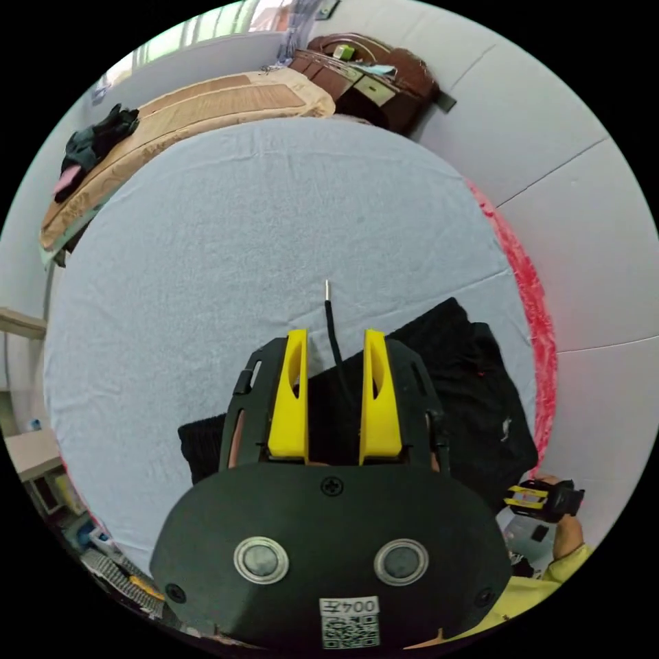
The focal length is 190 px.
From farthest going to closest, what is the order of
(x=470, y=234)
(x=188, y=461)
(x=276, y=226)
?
(x=470, y=234) → (x=276, y=226) → (x=188, y=461)

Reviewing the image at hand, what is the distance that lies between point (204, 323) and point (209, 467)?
13.4 cm

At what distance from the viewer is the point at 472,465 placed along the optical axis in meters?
0.210

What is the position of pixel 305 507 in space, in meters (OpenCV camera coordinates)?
(-0.008, 0.046, 0.041)

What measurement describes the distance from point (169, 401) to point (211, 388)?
50mm

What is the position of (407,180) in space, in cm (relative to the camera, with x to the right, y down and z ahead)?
(12.7, -26.8, 25.6)

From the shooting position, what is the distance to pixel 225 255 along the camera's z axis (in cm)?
17.3

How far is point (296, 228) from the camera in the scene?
19.5 cm

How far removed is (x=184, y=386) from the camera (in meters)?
0.150

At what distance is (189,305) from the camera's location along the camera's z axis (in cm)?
15.9

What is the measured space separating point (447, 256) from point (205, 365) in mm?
341

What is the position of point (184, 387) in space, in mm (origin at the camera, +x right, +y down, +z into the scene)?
(-142, 48, 150)

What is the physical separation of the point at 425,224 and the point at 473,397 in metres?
0.259

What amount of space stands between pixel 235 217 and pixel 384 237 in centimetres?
18.0

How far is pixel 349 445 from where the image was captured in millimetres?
172

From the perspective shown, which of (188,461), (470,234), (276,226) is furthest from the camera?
(470,234)

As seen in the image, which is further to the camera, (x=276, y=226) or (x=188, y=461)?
(x=276, y=226)

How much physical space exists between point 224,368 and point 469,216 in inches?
18.93

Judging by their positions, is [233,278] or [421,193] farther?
[421,193]

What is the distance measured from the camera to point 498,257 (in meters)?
0.298

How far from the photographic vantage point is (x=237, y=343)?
168mm

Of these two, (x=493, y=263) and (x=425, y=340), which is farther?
(x=493, y=263)

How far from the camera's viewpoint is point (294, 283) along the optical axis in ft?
0.616
